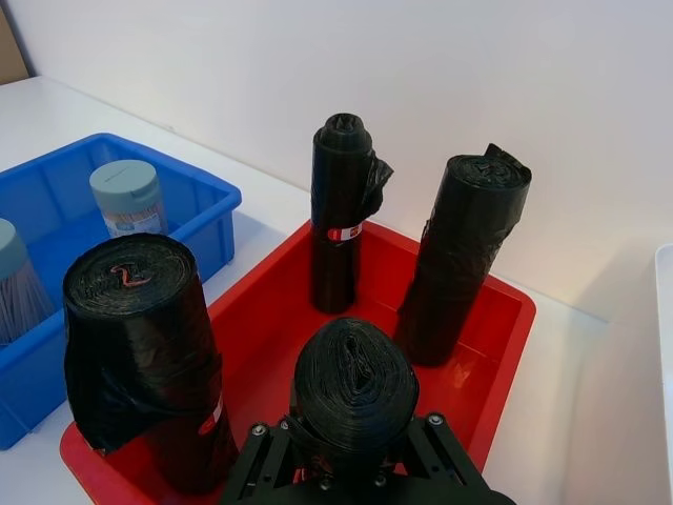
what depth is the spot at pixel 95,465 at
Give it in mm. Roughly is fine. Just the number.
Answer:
185
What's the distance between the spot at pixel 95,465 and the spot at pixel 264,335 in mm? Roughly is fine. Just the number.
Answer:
146
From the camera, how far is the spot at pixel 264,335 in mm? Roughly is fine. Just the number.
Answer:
316
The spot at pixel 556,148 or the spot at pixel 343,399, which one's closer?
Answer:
spot at pixel 343,399
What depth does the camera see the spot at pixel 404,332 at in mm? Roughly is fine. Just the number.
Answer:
308
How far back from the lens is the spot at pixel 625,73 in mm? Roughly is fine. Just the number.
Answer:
268
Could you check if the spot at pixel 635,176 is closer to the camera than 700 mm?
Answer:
Yes
